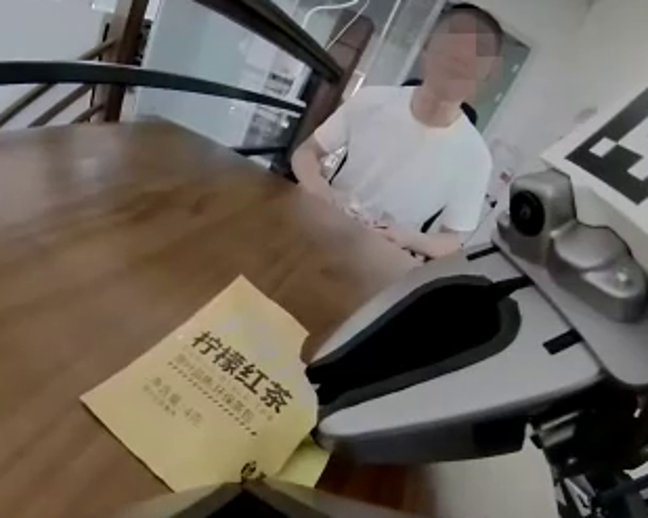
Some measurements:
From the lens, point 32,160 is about 19.5 cm away.
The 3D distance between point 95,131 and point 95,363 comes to 33.5 cm.
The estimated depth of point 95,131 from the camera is 30.5 cm.
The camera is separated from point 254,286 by 19.9 cm.
